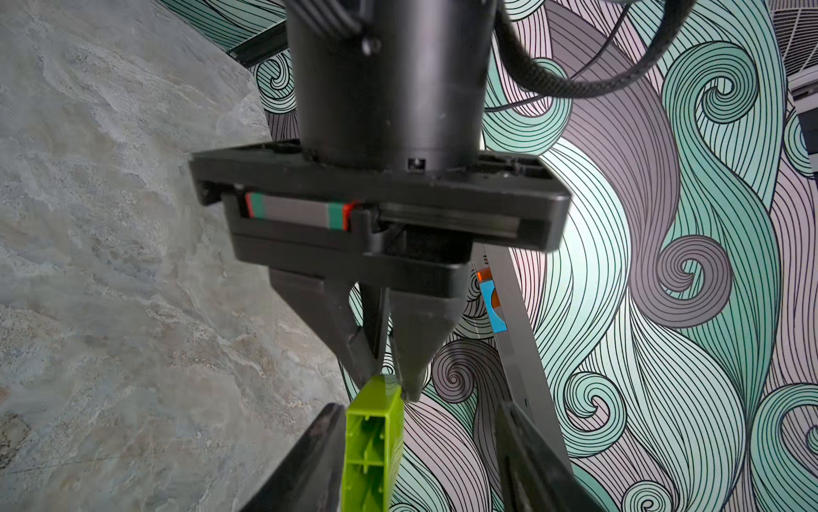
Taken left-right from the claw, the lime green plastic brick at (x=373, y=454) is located 1.6 cm to the left.
